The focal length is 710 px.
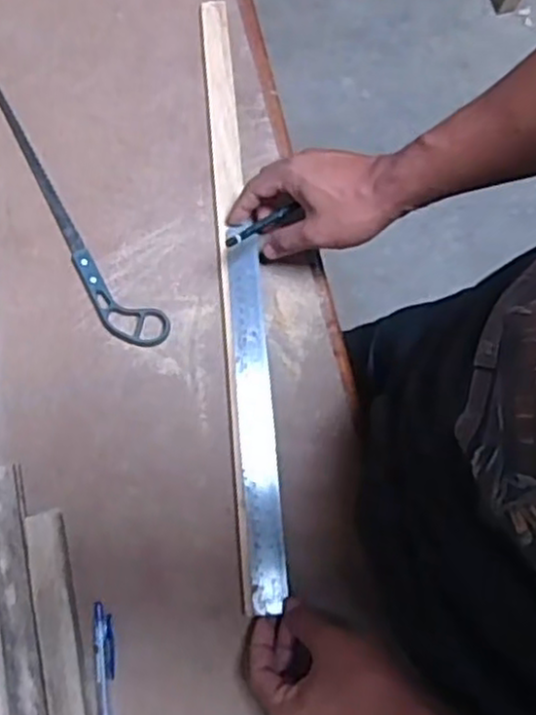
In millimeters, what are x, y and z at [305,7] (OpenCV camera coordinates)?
(88, -810, 1587)

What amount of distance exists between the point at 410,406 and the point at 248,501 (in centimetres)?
19.6

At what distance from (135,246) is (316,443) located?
24.2 cm

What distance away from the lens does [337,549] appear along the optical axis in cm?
60.9

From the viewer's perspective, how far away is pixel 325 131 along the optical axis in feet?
4.965

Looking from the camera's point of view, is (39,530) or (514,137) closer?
(514,137)

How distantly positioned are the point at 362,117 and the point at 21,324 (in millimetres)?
1125

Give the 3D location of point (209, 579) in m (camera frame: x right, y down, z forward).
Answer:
(-0.050, 0.177, 0.602)

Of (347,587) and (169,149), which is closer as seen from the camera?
(347,587)

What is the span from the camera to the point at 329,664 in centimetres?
51.5

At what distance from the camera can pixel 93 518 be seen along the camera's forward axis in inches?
23.98

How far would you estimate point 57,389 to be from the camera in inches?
24.86

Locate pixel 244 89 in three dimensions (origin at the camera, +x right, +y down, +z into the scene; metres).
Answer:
(-0.024, -0.271, 0.694)

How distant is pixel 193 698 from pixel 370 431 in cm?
25.2

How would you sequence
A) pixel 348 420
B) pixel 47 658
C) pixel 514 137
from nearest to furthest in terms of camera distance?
pixel 514 137
pixel 47 658
pixel 348 420

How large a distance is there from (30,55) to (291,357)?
41.8cm

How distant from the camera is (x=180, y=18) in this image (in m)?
0.697

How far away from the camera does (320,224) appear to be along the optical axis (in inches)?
22.60

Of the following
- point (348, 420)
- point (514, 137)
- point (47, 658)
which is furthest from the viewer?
point (348, 420)

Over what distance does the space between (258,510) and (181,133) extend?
35.9 centimetres

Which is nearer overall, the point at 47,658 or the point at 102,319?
the point at 47,658

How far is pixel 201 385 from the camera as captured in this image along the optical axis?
63.5cm

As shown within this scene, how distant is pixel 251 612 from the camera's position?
0.596 metres
